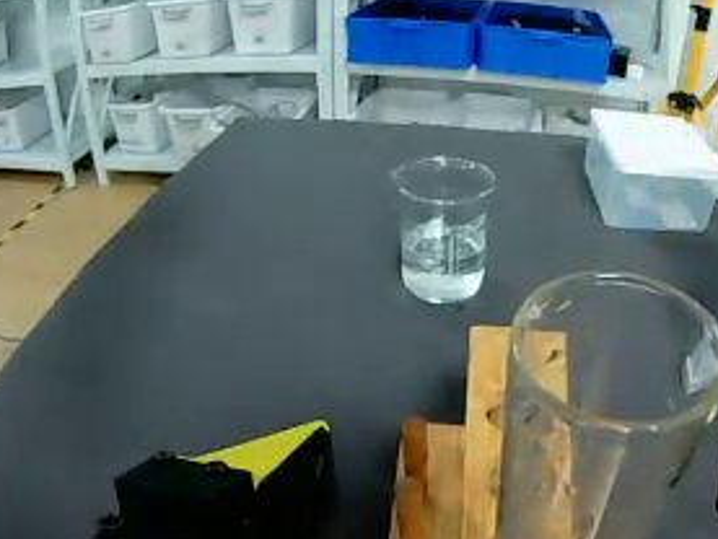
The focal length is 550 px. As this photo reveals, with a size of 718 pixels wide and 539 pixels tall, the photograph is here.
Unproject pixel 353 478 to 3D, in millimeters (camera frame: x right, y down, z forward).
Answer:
(-8, 105, 266)

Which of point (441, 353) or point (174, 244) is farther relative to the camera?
point (174, 244)

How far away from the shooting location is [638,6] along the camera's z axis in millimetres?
1799

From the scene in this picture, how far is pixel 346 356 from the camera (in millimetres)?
340

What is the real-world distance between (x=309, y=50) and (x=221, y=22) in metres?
0.38

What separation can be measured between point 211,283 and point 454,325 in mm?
188

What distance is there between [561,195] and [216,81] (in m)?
2.04

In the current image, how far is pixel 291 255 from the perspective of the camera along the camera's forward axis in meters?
0.44

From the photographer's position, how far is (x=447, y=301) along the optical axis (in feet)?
1.22

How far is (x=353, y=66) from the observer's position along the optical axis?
170.6 centimetres

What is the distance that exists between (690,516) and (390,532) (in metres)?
0.15

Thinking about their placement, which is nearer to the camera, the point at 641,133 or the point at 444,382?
the point at 444,382

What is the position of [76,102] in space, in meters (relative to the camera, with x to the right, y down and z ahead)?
(-1.460, -0.758, 2.369)

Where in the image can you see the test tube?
[574, 493]

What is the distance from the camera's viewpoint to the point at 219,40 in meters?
1.91

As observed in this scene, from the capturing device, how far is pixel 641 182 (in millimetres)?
402

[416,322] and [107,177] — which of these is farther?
[107,177]

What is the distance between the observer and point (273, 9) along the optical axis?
171.9 centimetres
